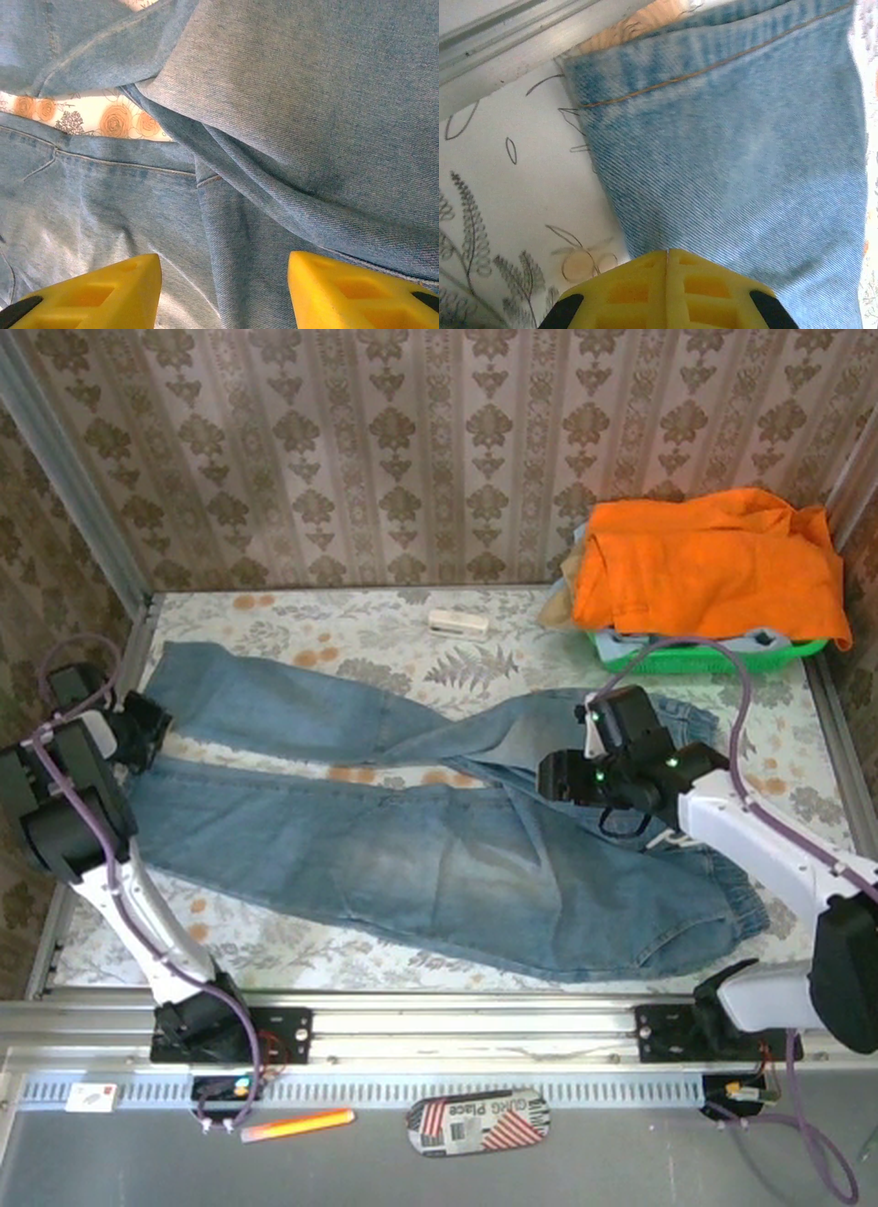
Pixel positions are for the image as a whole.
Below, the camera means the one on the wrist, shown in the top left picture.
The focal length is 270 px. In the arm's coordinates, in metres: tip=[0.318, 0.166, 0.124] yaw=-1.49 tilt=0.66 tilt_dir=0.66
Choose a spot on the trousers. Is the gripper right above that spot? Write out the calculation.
Trousers: pixel (295, 136)
Going straight down, the gripper lands at: (283, 226)
Error right in the picture ≈ 0.017 m
Error up in the picture ≈ 0.058 m
Picture right, in the arm's axes = (cos(yaw), sin(yaw)) = (cos(-1.49), sin(-1.49)) = (0.081, -0.997)
Picture up, in the arm's axes = (-sin(yaw), cos(yaw)) = (0.997, 0.081)
Move = error right × picture right + error up × picture up = 0.017 × (0.081, -0.997) + 0.058 × (0.997, 0.081) = (0.059, -0.012) m
New position = tip + move = (0.318, 0.166) + (0.059, -0.012) = (0.377, 0.154) m
Distance to move = √(0.059² + (-0.012)²) = 0.060 m
Lined up (within 0.02 m)? 0.060 ≥ 0.02, so no
